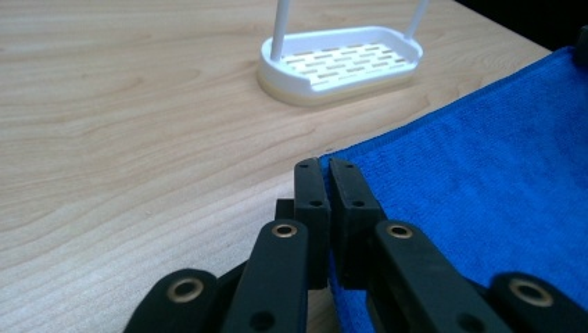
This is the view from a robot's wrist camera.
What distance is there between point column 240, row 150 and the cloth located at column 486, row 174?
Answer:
That's roughly 15.0cm.
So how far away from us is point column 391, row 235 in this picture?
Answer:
Somewhere near 6.8cm.
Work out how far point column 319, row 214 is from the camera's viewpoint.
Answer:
7.7cm from the camera.
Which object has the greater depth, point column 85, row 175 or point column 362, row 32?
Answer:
Probably point column 362, row 32.
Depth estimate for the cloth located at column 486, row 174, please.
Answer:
Depth: 18.0cm.
